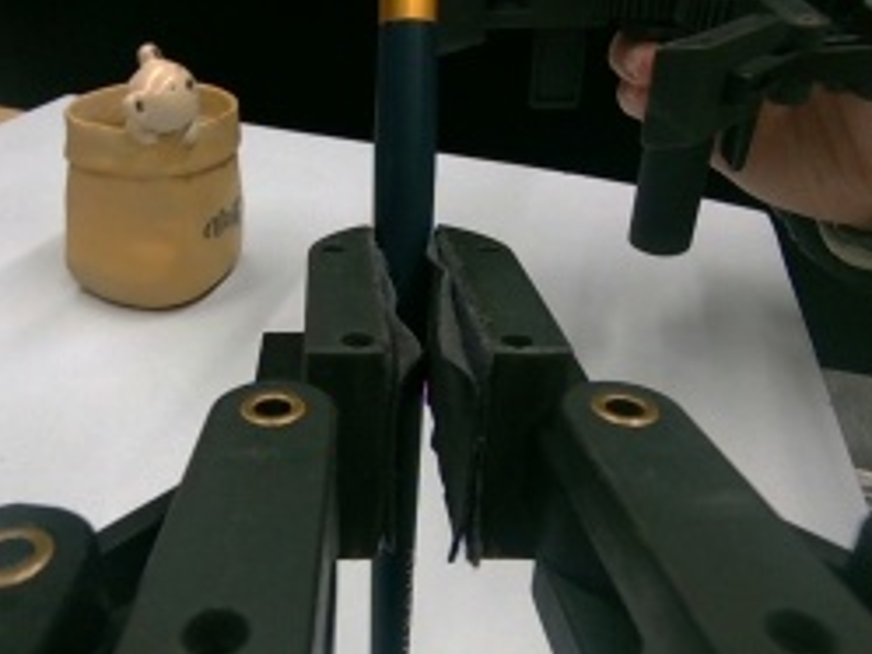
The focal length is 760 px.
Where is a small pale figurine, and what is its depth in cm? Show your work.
Position in the image: (162, 103)
Endpoints: (161, 57), (161, 134)
Size in pixels = 134 - 57 = 77 px
Physical size: about 2.9 cm
Depth = focal length * physical size / size in pixels = 760 * 2.9 / 77 = 28.6 cm
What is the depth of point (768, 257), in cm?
42.0
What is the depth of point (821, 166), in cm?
27.8
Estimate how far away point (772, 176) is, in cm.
29.2
